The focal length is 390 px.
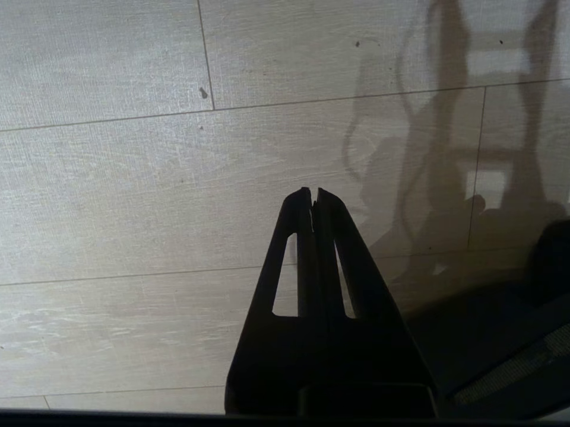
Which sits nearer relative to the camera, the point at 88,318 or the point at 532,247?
the point at 532,247

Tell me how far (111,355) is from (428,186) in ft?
1.60

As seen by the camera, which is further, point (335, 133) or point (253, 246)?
point (253, 246)

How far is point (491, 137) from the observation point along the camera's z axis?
42.6 centimetres

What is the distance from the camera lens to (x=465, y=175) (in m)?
0.44

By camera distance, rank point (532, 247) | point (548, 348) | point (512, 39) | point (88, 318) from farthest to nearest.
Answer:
point (88, 318), point (532, 247), point (512, 39), point (548, 348)

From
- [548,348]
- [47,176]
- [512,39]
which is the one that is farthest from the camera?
[47,176]

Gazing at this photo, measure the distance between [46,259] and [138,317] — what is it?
0.14 metres

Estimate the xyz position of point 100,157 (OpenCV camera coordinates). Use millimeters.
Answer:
(-209, -64, 435)

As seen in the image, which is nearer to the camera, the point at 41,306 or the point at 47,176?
the point at 47,176

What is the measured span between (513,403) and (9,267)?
569 mm

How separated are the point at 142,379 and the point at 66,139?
36.0 cm

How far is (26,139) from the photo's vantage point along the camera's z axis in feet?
1.40

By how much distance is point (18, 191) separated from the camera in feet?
1.48

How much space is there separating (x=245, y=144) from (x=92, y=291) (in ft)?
0.95

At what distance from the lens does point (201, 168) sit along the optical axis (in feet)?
1.44

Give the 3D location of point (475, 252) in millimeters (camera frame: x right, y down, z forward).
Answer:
(237, 48, 481)

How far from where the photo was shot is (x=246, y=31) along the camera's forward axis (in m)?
0.39

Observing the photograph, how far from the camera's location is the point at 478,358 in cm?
32.2

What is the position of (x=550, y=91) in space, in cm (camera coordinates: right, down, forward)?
(27.8, -12.8, 40.7)

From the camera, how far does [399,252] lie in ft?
1.58

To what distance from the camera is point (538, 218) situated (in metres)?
0.46

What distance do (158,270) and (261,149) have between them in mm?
208
